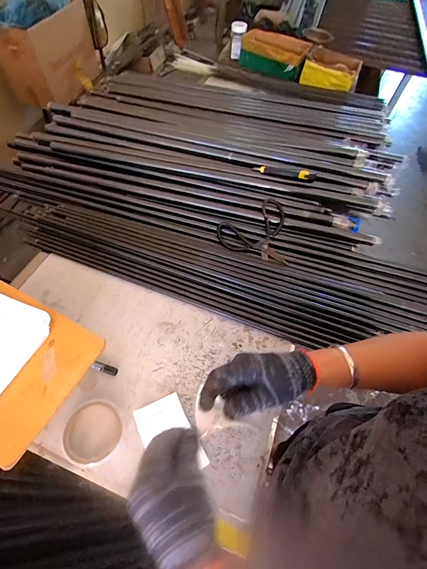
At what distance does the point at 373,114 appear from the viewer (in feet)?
3.066

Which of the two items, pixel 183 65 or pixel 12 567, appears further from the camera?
pixel 183 65

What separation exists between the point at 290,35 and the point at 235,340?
1262 millimetres

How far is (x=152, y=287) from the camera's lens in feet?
2.025

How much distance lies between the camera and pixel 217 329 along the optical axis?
1.918ft

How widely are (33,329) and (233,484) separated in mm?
393

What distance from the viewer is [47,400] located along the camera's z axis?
391 mm

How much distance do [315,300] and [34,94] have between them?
1.807 metres

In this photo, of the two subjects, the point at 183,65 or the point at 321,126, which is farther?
the point at 183,65

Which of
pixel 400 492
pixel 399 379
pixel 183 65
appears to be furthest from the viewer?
pixel 183 65

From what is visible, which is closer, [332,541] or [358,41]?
[332,541]

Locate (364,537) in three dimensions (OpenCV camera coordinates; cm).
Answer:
(11.1, 18.8, 20.8)

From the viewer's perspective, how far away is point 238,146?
2.479 ft

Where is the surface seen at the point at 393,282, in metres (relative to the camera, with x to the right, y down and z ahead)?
(0.419, -0.005, 0.656)

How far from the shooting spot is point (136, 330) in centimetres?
56.2

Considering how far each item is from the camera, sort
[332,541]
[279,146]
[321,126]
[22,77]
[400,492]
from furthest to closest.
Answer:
1. [22,77]
2. [321,126]
3. [279,146]
4. [332,541]
5. [400,492]

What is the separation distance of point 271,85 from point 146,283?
0.982 m

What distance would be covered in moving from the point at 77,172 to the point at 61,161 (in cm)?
5.8

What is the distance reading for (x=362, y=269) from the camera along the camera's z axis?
0.666m

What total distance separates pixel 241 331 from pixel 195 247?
0.221m

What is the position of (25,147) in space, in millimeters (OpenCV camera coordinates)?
(-514, -375, 770)

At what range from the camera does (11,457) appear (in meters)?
0.347

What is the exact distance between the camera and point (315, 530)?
0.261 m
